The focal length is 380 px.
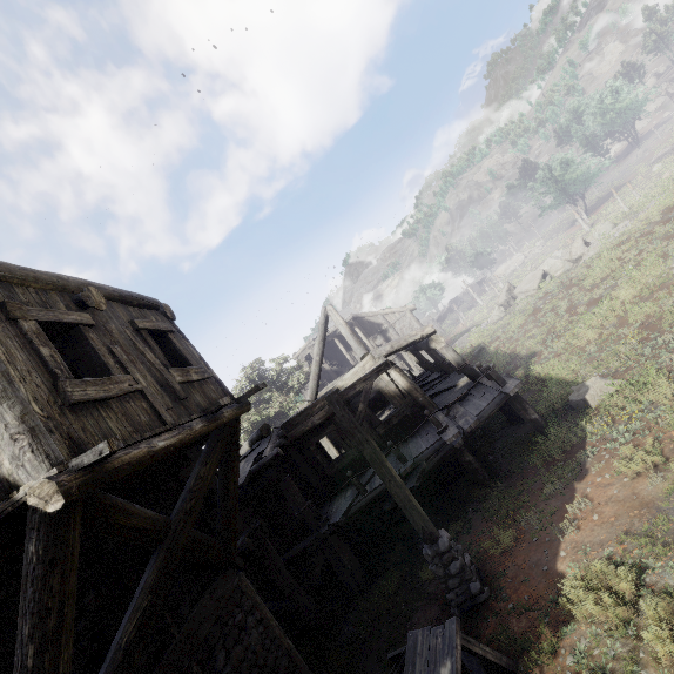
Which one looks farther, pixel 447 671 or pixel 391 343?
pixel 391 343

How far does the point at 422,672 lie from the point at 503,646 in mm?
1357

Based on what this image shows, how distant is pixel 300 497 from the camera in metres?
11.7

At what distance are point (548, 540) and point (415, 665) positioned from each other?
3311 mm

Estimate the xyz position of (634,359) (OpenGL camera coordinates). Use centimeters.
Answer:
(861, -65, -1075)

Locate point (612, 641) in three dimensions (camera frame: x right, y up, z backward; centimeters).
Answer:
(350, -386, -487)

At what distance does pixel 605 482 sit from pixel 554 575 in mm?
2221

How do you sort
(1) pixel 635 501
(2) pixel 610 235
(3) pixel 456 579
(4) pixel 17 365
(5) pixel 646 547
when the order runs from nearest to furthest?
1. (4) pixel 17 365
2. (5) pixel 646 547
3. (1) pixel 635 501
4. (3) pixel 456 579
5. (2) pixel 610 235

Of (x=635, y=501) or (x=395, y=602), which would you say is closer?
(x=635, y=501)

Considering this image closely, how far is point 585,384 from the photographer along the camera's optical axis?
10.9m

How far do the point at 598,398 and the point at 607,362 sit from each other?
2.39 meters

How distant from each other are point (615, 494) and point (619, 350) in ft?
21.7

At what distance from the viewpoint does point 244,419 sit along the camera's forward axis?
93.6 feet

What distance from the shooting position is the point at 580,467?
332 inches

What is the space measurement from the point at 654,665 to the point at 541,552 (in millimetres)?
2953

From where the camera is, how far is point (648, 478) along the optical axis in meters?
6.62

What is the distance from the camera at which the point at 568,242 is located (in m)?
44.5

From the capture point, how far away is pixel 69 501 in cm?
352

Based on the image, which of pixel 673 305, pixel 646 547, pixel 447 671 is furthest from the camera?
pixel 673 305

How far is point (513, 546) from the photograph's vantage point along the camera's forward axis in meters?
7.82

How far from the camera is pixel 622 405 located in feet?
30.4

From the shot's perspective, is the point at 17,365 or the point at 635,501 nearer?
the point at 17,365

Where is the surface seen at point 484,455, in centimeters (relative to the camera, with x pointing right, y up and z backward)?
(496, -395, -1271)
